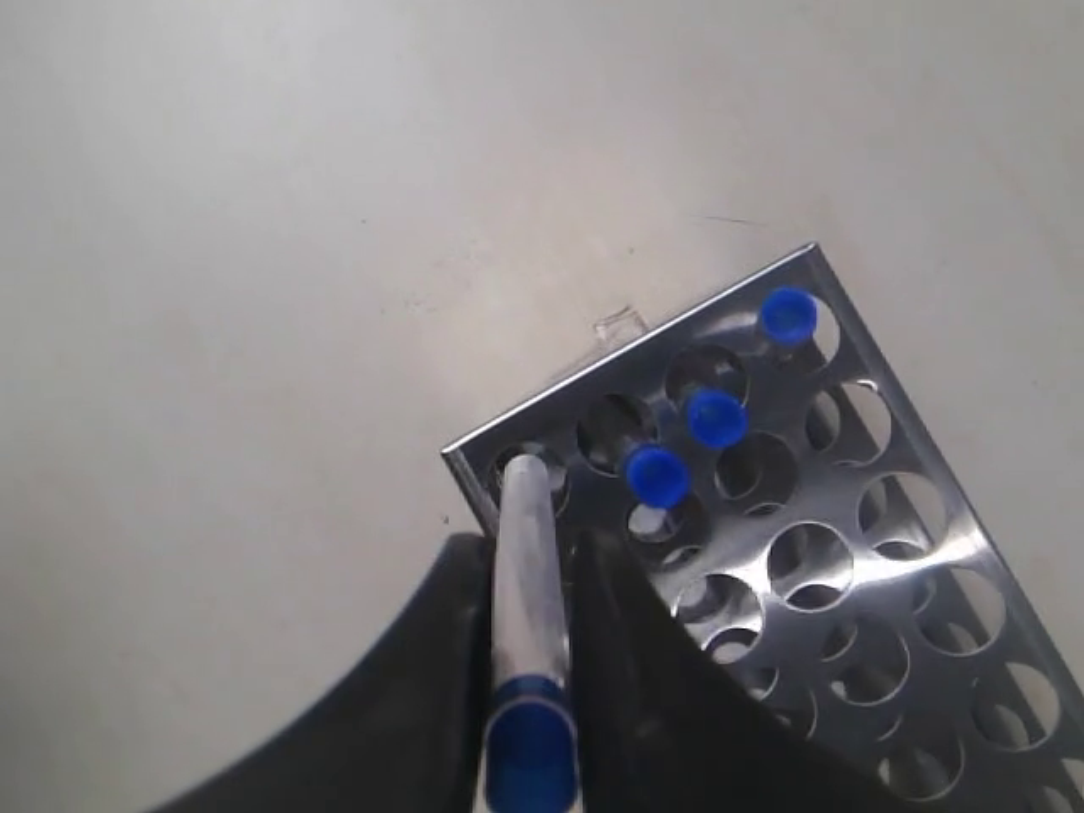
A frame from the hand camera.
**Question:** 0.03 m wide hole, the blue cap @ (788, 312) pass or not
Answer yes or no.
**Answer:** Yes

